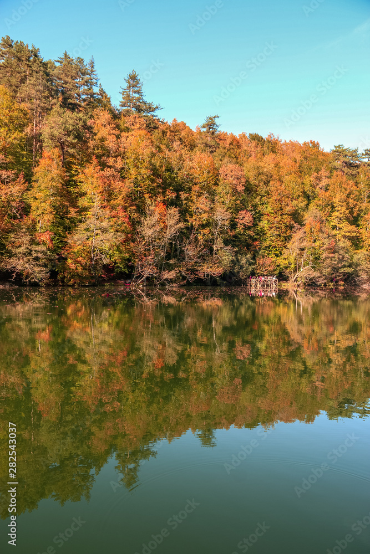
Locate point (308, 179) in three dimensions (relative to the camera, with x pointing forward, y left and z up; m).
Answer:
(70.25, -21.56, 16.97)

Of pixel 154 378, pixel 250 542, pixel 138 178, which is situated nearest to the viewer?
pixel 250 542

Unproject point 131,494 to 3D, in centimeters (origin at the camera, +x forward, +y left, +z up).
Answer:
(720, 96, -389)

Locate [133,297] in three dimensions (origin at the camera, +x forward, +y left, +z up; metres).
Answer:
(37.75, 4.83, -1.95)

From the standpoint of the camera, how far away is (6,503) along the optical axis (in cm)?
682

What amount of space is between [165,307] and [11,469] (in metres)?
24.3

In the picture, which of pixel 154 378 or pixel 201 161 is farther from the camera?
pixel 201 161

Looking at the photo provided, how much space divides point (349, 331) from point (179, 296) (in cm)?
1961

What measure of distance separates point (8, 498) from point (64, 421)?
3.08 m

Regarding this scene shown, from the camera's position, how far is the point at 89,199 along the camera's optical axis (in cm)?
4497

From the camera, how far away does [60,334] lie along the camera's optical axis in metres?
20.0

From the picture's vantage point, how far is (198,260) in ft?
167

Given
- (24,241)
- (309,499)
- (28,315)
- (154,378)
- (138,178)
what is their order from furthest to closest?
1. (138,178)
2. (24,241)
3. (28,315)
4. (154,378)
5. (309,499)

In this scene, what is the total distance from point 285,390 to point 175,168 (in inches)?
1791

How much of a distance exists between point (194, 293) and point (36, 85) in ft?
118

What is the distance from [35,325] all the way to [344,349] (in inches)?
629

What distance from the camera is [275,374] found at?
14.8 meters

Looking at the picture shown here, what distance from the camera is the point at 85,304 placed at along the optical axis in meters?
31.5

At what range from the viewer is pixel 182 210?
2135 inches

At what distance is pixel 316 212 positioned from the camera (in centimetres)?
6300

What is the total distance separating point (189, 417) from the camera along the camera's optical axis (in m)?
10.7

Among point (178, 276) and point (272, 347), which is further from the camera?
point (178, 276)

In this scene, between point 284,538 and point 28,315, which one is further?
point 28,315
